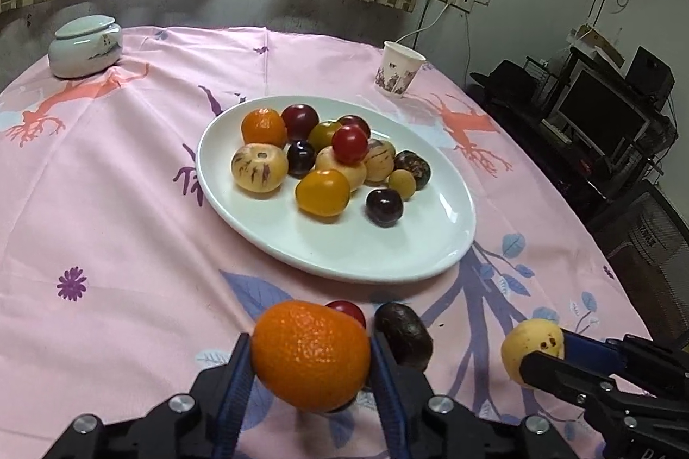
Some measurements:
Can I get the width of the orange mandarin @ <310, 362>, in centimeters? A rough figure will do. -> about 4 cm
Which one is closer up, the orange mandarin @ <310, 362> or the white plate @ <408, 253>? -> the orange mandarin
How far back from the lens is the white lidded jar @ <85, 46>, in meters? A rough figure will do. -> about 0.35 m
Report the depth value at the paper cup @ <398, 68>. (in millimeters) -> about 453 mm
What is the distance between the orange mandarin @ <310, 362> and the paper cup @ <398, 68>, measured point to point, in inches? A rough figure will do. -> about 20 in
